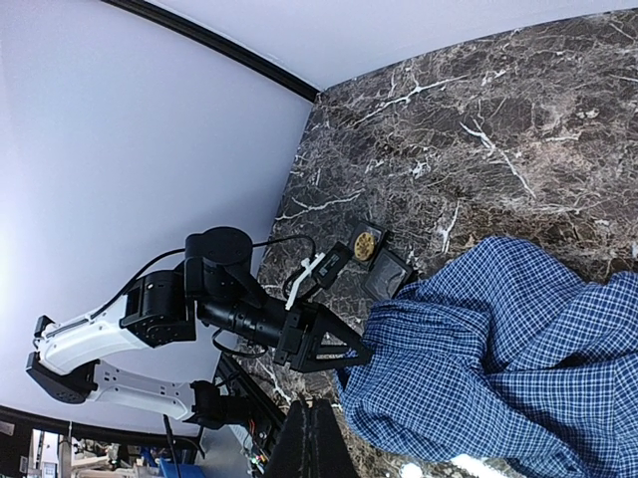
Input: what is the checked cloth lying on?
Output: a dark marbled surface
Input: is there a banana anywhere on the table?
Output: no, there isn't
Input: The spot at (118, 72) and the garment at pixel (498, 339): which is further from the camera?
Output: spot at (118, 72)
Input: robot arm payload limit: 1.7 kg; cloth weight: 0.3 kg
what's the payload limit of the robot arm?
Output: the robot arm's payload limit is 1.7 kg.
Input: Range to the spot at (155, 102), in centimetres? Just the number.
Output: 65.6
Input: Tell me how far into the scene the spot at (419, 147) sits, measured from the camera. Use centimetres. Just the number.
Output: 49.7
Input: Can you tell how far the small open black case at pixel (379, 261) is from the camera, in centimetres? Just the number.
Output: 49.0
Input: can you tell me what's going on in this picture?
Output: a black and white robot arm is reaching its gripper to a blue checked cloth on a dark marbled surface, with a small open black case nearby.
